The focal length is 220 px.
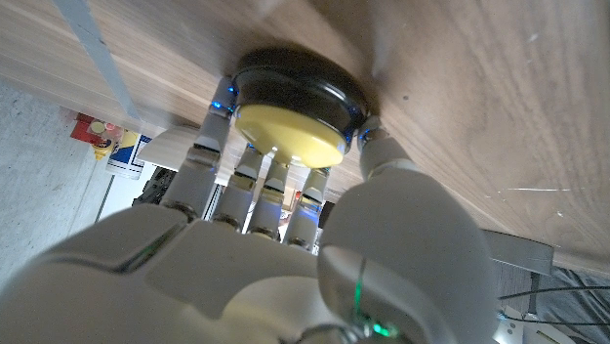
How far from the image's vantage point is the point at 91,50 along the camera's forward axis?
171mm

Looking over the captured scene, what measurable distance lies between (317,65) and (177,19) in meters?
0.07

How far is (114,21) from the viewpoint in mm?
126

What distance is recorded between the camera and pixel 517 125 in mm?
113

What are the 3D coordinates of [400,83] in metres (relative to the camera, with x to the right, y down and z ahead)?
(0.047, -0.040, 0.107)

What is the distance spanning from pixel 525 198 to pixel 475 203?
7.1 cm

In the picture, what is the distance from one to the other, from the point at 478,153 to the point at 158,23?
21.1 cm

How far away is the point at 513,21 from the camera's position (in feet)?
0.22

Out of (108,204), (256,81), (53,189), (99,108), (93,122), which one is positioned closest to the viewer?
(256,81)

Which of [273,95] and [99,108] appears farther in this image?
[99,108]

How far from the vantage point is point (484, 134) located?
0.13 meters

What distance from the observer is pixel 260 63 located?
0.10 meters

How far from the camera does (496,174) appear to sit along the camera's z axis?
0.18 metres

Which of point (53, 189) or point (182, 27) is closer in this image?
point (182, 27)

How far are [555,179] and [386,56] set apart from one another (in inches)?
6.47

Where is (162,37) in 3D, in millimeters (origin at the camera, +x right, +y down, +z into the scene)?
(-83, -72, 126)

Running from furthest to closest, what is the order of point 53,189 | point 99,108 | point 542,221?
point 53,189, point 99,108, point 542,221

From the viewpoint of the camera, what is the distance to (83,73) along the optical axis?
0.760ft

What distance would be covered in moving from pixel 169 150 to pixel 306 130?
9.71 inches

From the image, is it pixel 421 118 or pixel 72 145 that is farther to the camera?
pixel 72 145

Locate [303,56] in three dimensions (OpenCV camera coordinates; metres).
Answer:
(-0.001, -0.049, 0.100)

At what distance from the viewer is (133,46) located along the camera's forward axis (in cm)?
14.6

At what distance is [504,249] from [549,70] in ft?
1.61
